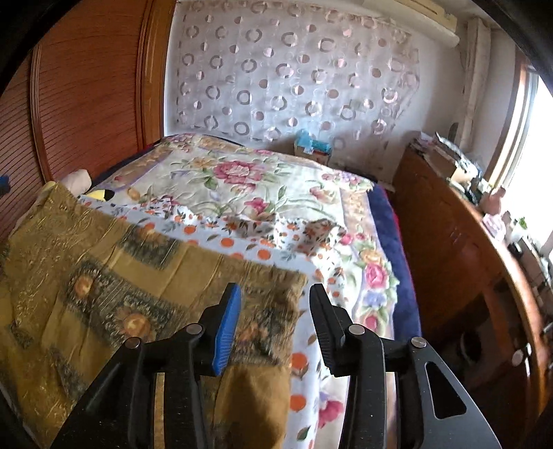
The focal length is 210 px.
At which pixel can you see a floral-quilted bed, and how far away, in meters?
262,193, 0.906 m
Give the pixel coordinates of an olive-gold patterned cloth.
114,286
